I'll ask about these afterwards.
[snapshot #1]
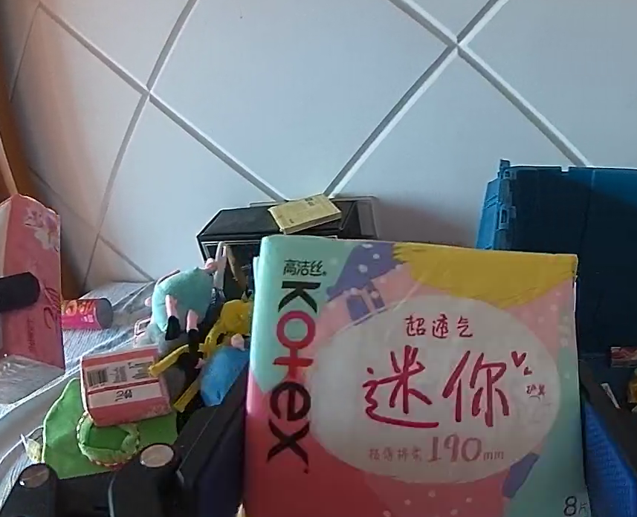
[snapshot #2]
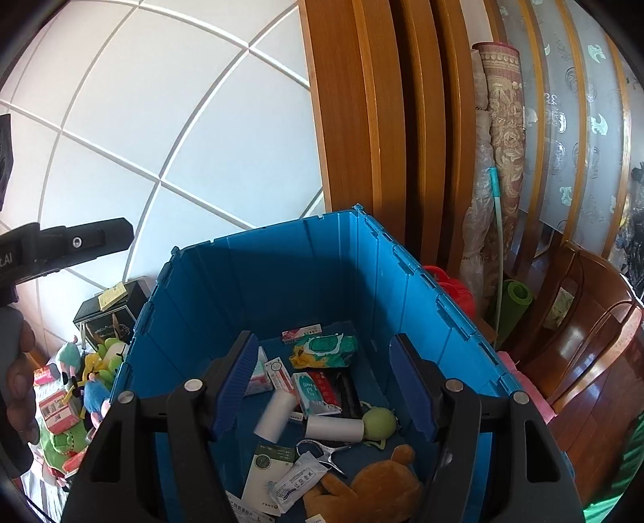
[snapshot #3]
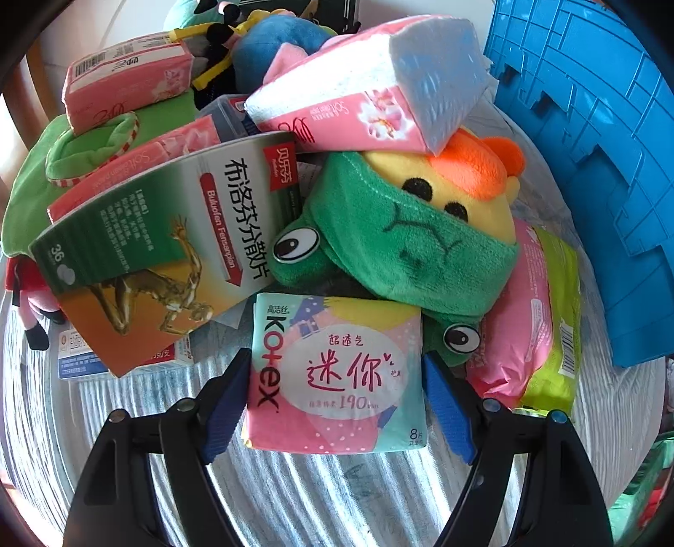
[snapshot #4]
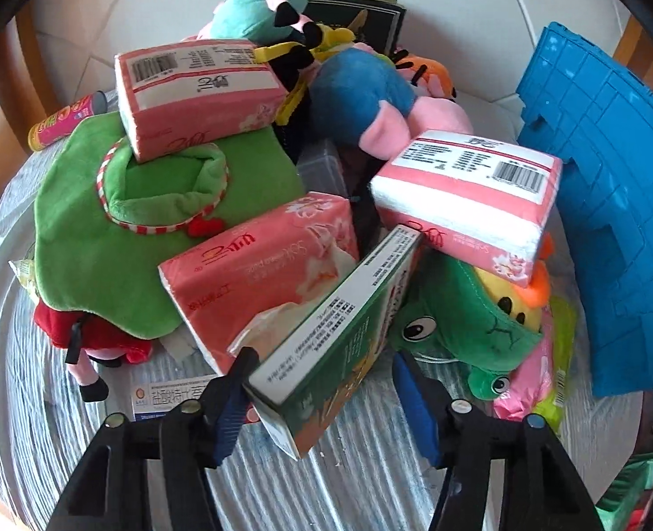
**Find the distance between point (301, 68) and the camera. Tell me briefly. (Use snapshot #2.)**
The distance from the camera to point (301, 68) is 49.3 centimetres.

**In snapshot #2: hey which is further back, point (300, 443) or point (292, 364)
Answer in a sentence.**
Ranking point (300, 443) and point (292, 364) by depth, the farther comes out as point (292, 364).

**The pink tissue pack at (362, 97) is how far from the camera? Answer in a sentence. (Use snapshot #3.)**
The distance between the camera and the pink tissue pack at (362, 97) comes out to 7.8 centimetres.

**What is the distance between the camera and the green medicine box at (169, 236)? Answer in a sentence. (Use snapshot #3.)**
The scene depth at the green medicine box at (169, 236) is 10.0 centimetres.

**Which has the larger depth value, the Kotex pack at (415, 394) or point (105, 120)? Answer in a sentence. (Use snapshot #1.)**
As for the Kotex pack at (415, 394) and point (105, 120), the farther away is point (105, 120).

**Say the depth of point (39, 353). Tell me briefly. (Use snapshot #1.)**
From the lens, point (39, 353) is about 23.5 centimetres away.

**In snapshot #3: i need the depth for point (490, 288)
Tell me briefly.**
Measured from the camera, point (490, 288) is 11.1 centimetres away.

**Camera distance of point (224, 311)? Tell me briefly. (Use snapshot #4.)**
Point (224, 311) lies at roughly 12.8 centimetres from the camera.

